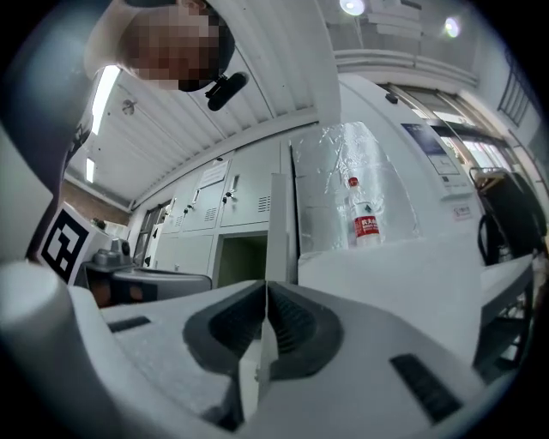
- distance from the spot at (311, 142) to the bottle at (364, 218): 0.496 m
